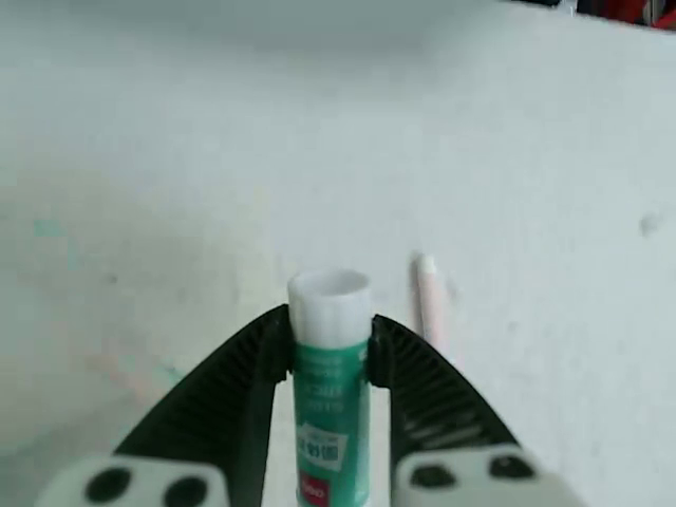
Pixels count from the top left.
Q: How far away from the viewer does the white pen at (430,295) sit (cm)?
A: Maybe 34.1 centimetres.
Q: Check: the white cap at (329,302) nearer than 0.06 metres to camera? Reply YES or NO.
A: NO.
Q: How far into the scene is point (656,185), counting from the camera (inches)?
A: I'd estimate 15.1 inches.
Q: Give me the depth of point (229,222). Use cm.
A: 34.3 centimetres.
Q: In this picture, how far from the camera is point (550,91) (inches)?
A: Depth: 15.8 inches.
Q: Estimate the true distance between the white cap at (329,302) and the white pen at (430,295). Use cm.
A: Looks like 22.8 centimetres.
